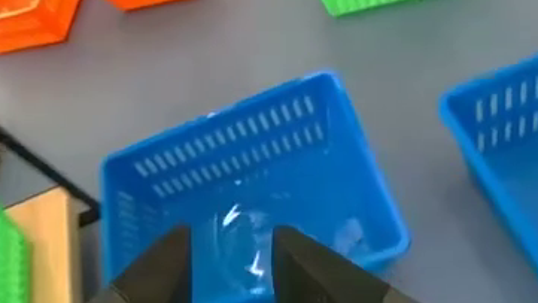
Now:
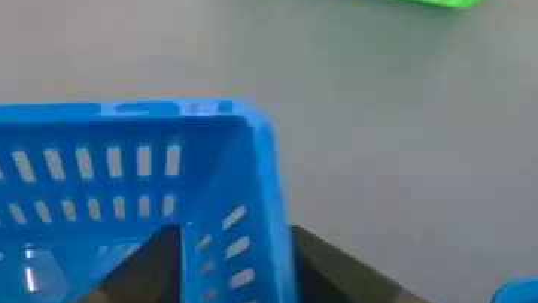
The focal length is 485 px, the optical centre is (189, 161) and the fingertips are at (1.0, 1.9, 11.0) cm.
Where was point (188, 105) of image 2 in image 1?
[300, 77]
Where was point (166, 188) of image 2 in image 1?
[308, 120]
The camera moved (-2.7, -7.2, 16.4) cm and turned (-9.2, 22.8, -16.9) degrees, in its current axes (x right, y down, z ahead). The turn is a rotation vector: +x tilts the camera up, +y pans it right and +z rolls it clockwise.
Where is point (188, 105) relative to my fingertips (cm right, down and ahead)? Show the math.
Match in image 1: (300, 77)
Lens distortion: small
Corrected for the turn = (300, 77) rotated by (9.2, -22.8, 16.9) degrees = (139, 5)
Shift in y = 5 - 105 = -100 px
Pixels from centre = 5 - 161 = -156 px
Depth = (focal length * move down - pixels from centre * move ahead) / shift = (485 * (-7.2) - (-156) * 16.4) / (-100) = (-3492 - (-2558.4)) / (-100) = -933.6 / (-100) = 9.3 cm
Right of the camera = (x - centre x) * depth / focal length = (188 - 189) * 9.3 / 485 = 0.0 cm
Down from the camera = (y - centre y) * depth / focal length = (105 - 161) * 9.3 / 485 = -1.1 cm
From the fingertips = (right, down, depth) - fingertips = (0.0, -1.1, 9.3) - (1.0, 1.9, 11.0) = (-1.0, -3.0, -1.7) cm
Between the fingers? no
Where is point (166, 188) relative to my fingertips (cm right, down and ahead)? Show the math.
Match in image 1: (308, 120)
Lens distortion: small
Corrected for the turn = (308, 120) rotated by (9.2, -22.8, 16.9) degrees = (133, 50)
Shift in y = 50 - 188 = -138 px
Pixels from centre = 50 - 161 = -111 px
Depth = (focal length * move down - pixels from centre * move ahead) / shift = (485 * (-7.2) - (-111) * 16.4) / (-138) = (-3492 - (-1820.4)) / (-138) = -1671.6 / (-138) = 12.1 cm
Right of the camera = (x - centre x) * depth / focal length = (166 - 189) * 12.1 / 485 = -0.6 cm
Down from the camera = (y - centre y) * depth / focal length = (188 - 161) * 12.1 / 485 = 0.7 cm
From the fingertips = (right, down, depth) - fingertips = (-0.6, 0.7, 12.1) - (1.0, 1.9, 11.0) = (-1.6, -1.2, 1.1) cm
Between the fingers? maybe
